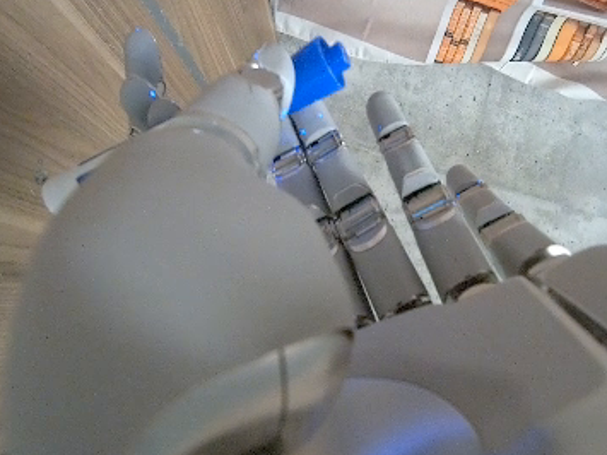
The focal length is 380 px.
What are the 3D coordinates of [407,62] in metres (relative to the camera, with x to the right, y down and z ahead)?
(0.222, -0.319, 0.765)

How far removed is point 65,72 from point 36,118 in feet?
0.158

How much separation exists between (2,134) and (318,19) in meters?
0.628

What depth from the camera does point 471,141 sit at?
0.857 m

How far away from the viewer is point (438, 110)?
0.882 meters

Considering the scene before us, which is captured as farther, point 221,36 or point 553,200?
point 553,200

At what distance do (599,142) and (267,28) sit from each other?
805mm

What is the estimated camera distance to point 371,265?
119 mm

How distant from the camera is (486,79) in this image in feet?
2.882

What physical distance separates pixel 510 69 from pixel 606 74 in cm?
18.5

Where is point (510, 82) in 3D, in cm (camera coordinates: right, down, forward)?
(51.6, -33.1, 87.0)

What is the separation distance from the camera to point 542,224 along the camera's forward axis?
80.0 cm

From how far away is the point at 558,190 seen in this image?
808mm

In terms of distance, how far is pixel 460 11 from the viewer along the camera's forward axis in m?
0.670

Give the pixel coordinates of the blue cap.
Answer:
[317,70]

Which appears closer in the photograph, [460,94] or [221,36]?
[221,36]

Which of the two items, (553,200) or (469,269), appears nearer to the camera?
(469,269)

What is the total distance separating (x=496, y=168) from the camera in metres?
0.838
